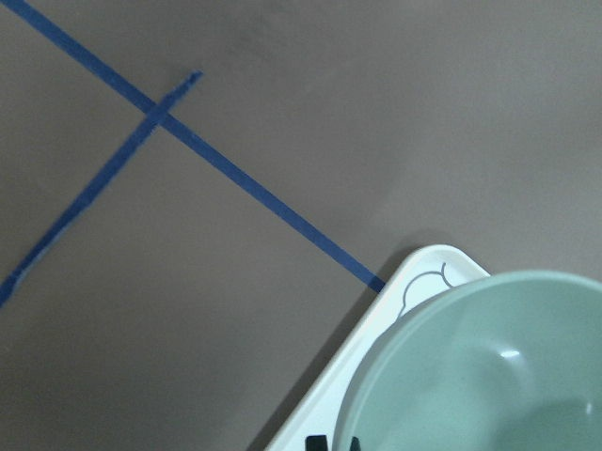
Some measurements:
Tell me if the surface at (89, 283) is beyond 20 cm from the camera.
Yes
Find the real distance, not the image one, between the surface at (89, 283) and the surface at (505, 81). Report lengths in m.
Estimated: 0.345 m.
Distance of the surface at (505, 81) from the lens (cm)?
Depth: 35.0 cm.
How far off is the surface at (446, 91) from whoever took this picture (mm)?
The depth is 339 mm.
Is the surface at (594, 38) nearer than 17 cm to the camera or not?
No
